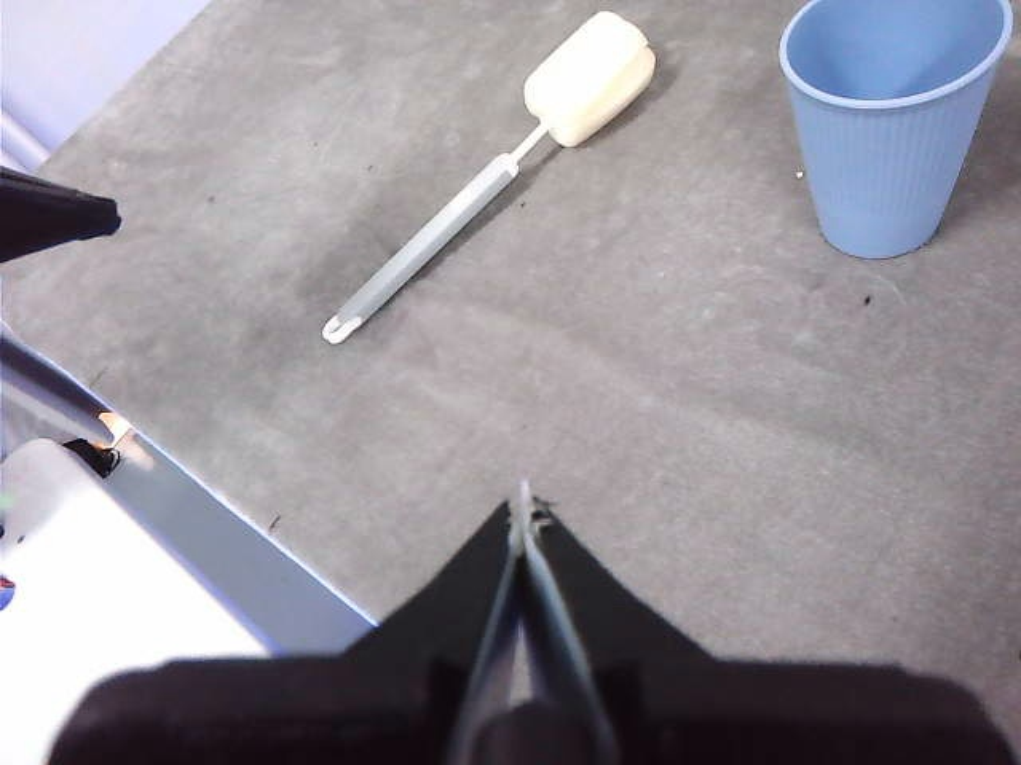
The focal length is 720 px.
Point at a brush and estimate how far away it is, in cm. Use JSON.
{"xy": [487, 193], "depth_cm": 45.7}
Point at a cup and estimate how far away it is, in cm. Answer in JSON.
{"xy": [892, 117], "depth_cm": 27.1}
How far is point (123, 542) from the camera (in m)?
0.432
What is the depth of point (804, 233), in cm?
37.7
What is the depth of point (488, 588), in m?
0.095
